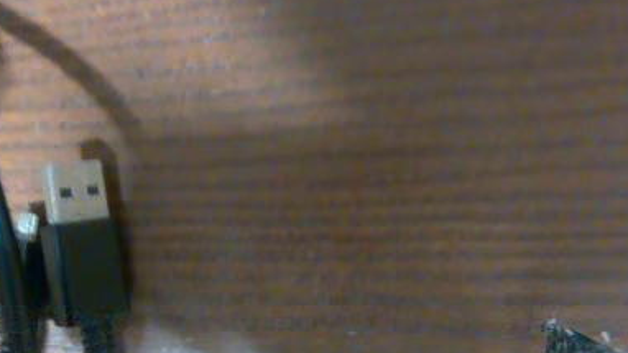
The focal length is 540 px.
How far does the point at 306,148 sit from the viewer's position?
0.367 feet

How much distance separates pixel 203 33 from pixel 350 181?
0.146 feet

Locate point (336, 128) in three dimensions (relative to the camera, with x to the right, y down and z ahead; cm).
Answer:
(0.4, -1.0, 11.2)

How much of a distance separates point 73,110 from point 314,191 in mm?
57

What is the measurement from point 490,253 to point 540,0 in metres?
0.051

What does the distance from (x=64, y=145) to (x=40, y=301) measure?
3.5 cm

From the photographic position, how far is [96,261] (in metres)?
0.105

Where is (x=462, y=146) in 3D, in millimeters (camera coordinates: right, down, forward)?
(29, -6, 110)

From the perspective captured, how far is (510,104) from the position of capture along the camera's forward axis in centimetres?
11.0

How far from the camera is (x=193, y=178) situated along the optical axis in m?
0.113

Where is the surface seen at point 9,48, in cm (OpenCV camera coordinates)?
(-7.0, -2.9, 11.7)

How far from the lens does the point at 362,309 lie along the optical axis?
110 mm

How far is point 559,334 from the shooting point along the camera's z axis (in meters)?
0.107

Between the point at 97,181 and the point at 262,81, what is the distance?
4.1 cm

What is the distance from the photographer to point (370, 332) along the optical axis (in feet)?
0.360

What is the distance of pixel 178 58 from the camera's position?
11.4 centimetres

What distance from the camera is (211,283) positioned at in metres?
0.112

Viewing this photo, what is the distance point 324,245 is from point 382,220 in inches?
0.50
